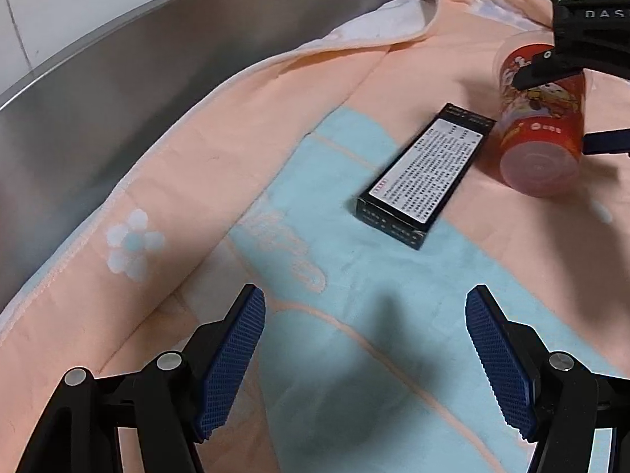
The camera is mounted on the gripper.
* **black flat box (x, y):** (429, 171)
